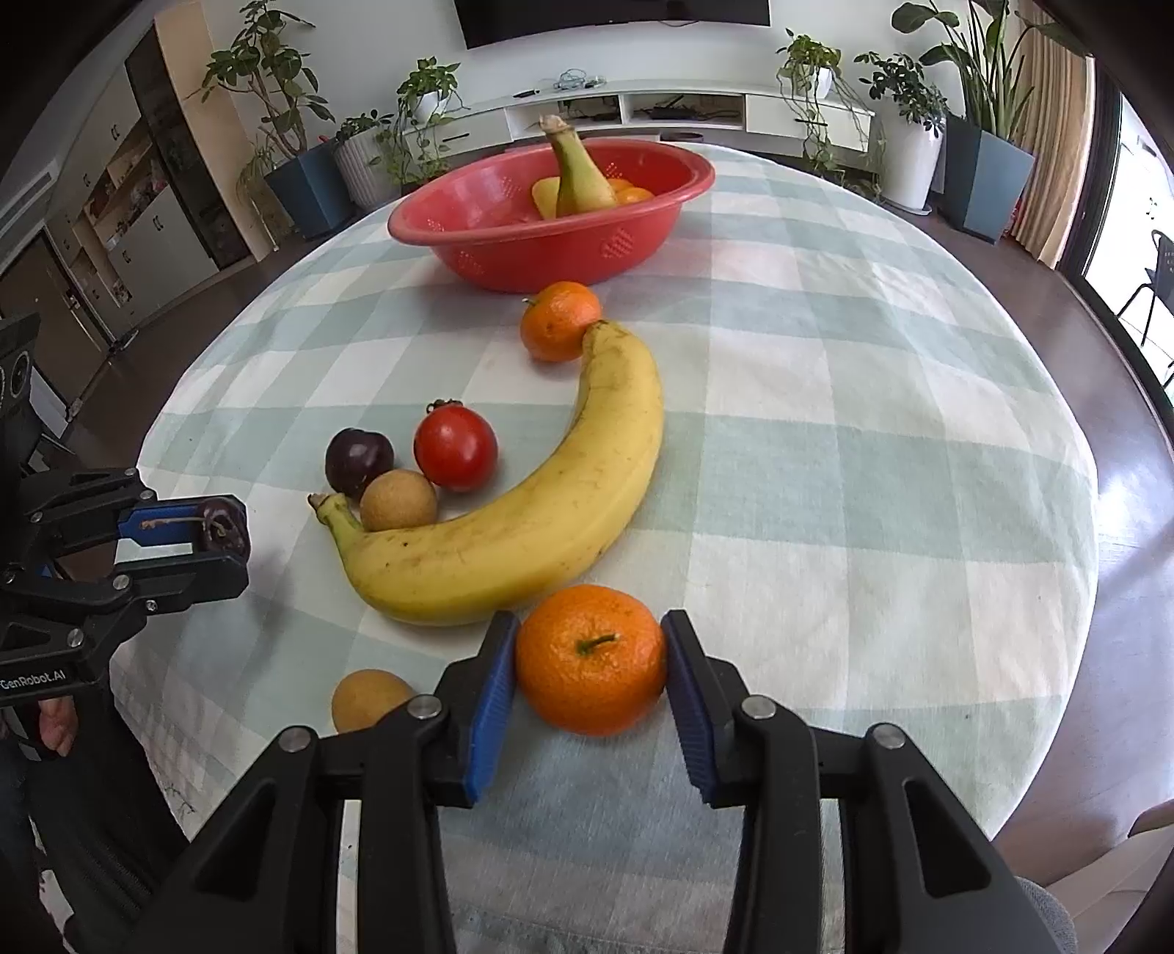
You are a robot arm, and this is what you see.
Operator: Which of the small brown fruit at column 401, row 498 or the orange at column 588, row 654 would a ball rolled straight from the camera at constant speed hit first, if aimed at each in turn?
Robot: The orange.
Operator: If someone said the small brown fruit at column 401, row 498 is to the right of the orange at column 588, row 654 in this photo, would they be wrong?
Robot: Yes.
